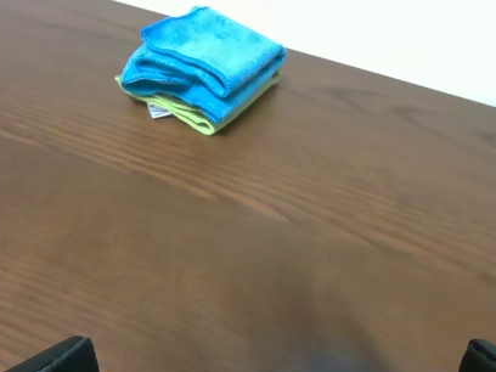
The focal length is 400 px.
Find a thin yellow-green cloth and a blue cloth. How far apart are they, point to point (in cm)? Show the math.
Thin yellow-green cloth: at (184, 111), depth: about 38.1 cm
Blue cloth: at (203, 61), depth: about 34.7 cm
Gap in the image plane: about 4.3 cm
Depth gap = 38.1 - 34.7 = 3.4 cm
Total distance = sqrt(gap in the image plane^2 + depth gap^2) = sqrt(4.3^2 + 3.4^2) = 5.5 cm
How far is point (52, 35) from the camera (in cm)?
47.5
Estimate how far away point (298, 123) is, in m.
0.432
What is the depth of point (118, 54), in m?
0.470
